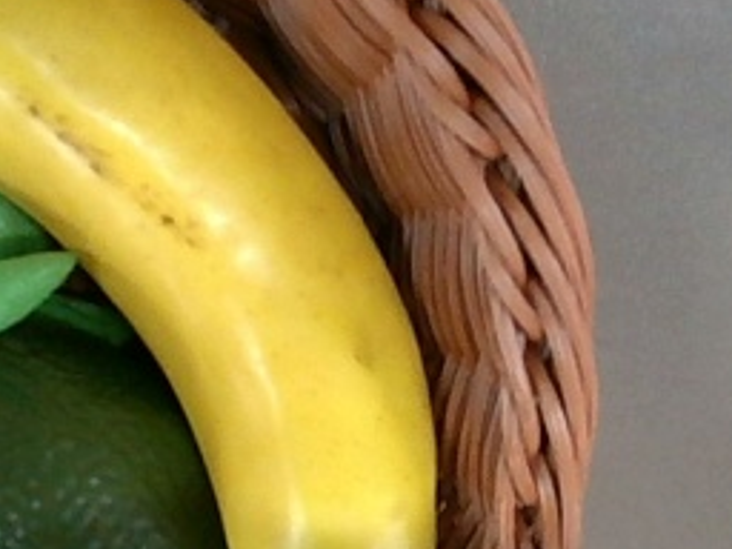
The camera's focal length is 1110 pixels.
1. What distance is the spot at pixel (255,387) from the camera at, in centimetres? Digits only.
16.3
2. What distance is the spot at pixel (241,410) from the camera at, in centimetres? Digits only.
16.4
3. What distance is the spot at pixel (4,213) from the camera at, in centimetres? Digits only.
17.7
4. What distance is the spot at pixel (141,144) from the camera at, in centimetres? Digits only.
15.5
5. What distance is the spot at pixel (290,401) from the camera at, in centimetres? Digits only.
16.2
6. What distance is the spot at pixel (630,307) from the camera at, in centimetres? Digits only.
22.8
